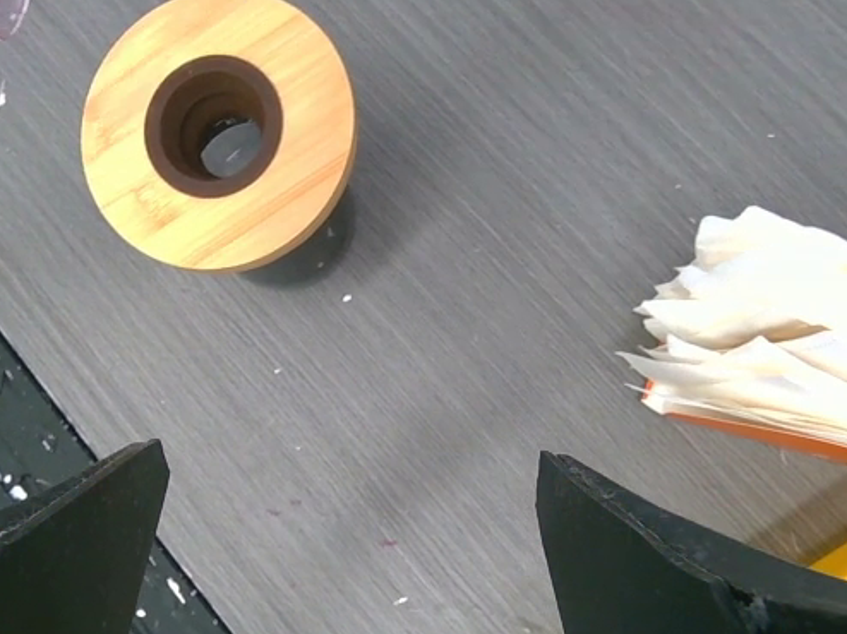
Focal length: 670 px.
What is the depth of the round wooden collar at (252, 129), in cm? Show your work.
Actual size ≈ 11.9 cm
Edge pixels: (83, 129), (355, 129)
Apparent size = 355 − 83 = 272 px
Depth = focal length × actual size / apparent size = 670 × 11.9 / 272 = 29.3 cm
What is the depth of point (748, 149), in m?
0.38
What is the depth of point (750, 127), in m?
0.38
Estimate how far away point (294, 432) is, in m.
0.42
